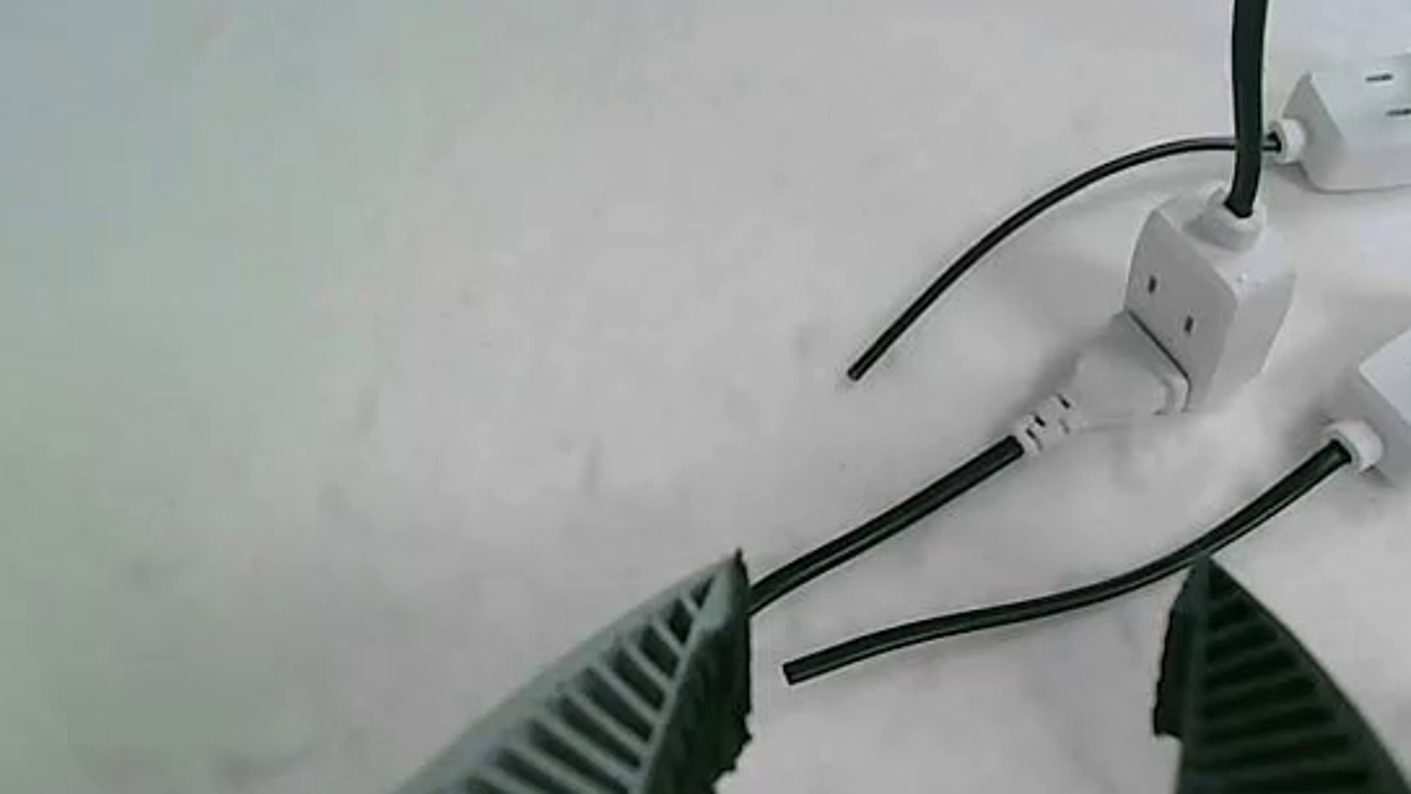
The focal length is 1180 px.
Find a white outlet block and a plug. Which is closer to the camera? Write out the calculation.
White outlet block: at (1381, 125), depth ≈ 25.4 cm
Plug: at (1209, 286), depth ≈ 21.2 cm
Compare the depths: 21.2 < 25.4
Answer: plug
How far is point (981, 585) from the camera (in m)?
0.22
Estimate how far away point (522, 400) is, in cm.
23.4
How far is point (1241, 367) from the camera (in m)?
0.23
